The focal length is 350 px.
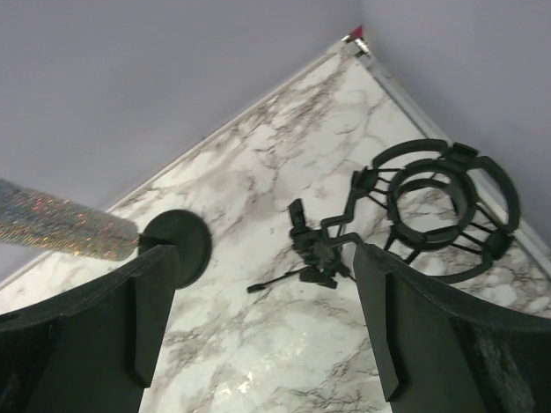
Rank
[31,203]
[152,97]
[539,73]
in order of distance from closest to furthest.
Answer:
[31,203] → [539,73] → [152,97]

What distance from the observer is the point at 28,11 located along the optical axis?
285 mm

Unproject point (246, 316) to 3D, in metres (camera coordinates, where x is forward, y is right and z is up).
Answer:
(0.428, -0.035, -0.136)

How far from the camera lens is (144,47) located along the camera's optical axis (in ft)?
1.179

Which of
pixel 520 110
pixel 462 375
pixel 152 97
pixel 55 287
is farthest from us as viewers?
pixel 55 287

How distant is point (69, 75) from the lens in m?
0.344

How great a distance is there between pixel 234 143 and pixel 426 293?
1.424 feet

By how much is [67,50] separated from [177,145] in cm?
19.9

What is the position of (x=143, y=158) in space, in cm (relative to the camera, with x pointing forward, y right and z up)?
(49.2, -18.8, 6.8)

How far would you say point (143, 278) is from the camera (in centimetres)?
11.0

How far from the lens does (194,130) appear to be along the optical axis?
49.8cm

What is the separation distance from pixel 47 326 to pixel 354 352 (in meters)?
0.370

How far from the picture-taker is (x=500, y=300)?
0.354 meters

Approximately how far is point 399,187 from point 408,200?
203 mm

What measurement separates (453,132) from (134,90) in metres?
0.389

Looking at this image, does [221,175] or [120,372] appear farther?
[221,175]

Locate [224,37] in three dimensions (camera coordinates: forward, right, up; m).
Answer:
(0.397, -0.059, 0.195)

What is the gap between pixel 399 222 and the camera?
0.714 feet

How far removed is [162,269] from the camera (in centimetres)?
12.7

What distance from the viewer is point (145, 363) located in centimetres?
11.1

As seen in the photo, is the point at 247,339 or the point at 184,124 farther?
the point at 184,124

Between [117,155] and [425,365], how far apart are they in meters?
0.469

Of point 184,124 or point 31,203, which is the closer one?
point 31,203
